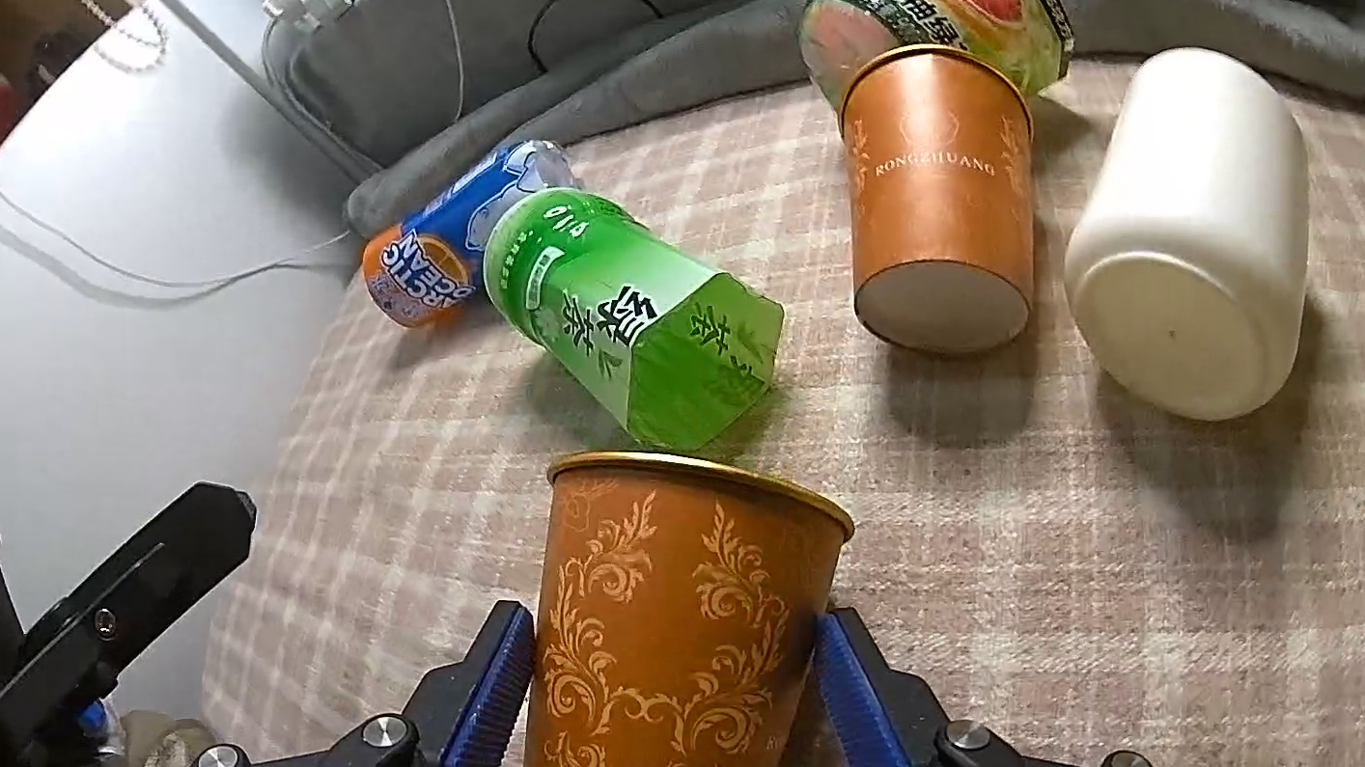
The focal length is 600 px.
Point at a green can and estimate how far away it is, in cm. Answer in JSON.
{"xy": [667, 337], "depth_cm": 16.3}
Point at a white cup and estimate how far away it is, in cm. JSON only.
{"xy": [1166, 302], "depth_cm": 9.6}
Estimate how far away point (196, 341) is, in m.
0.398
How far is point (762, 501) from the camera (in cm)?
10.7
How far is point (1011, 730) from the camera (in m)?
0.116
